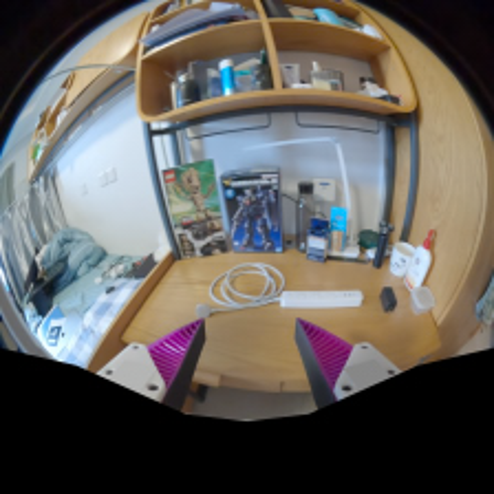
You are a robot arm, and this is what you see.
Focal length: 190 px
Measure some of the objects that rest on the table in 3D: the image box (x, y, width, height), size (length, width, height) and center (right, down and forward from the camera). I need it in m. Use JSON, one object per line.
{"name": "black small box", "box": [379, 287, 18, 24], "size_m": [0.058, 0.044, 0.040], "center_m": [0.380, 0.150, 0.404]}
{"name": "white power strip", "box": [280, 291, 84, 18], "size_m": [0.231, 0.030, 0.029], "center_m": [0.202, 0.144, 0.465]}

